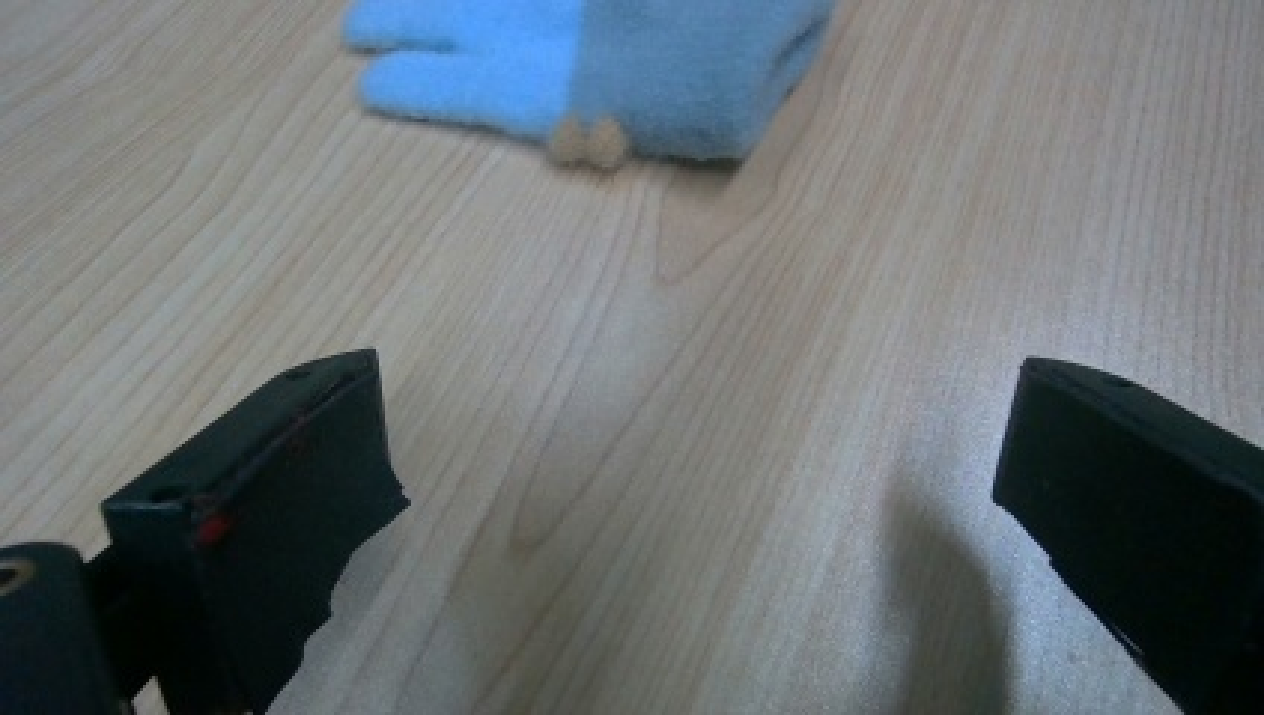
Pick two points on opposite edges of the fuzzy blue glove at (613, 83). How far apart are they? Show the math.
Actual span ~ 10.8 cm
Edges: (362, 83), (794, 83)
Span in pixels = 794 - 362 = 432 px
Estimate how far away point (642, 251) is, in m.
0.136
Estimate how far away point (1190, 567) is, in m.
0.062
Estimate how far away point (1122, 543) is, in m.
0.069
